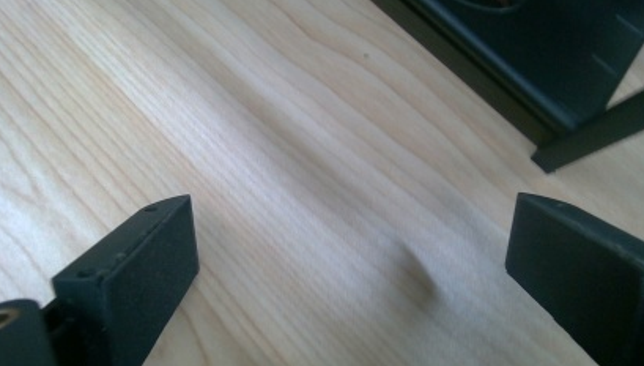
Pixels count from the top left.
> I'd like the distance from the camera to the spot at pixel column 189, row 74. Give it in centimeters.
Estimated at 11.8 cm.
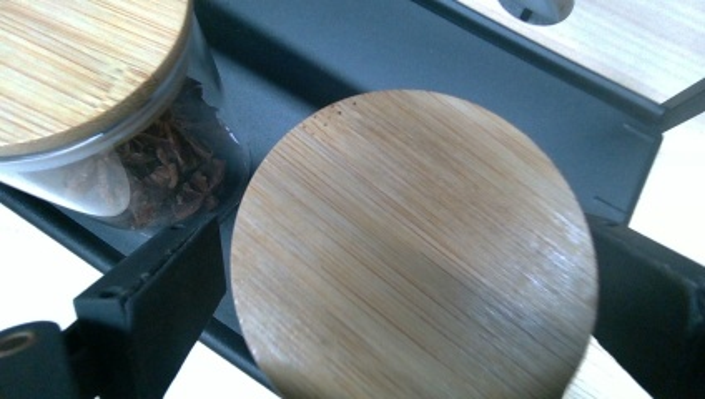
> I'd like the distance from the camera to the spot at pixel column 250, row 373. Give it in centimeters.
Estimated at 14.0 cm.
